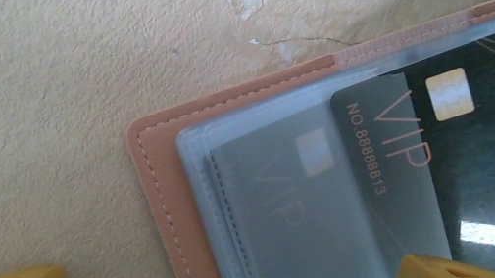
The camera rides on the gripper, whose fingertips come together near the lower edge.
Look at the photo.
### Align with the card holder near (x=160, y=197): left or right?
left

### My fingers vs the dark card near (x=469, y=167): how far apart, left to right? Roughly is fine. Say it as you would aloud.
right seven centimetres

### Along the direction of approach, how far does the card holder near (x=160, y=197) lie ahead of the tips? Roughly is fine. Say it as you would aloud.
one centimetre

